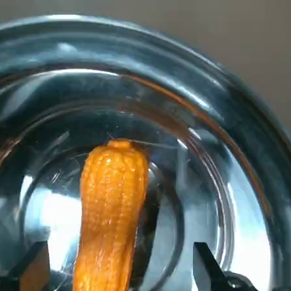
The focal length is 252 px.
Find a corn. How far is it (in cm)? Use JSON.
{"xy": [109, 215], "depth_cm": 17.4}
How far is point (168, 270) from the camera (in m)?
0.219
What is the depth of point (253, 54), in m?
0.239
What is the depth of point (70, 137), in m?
0.222
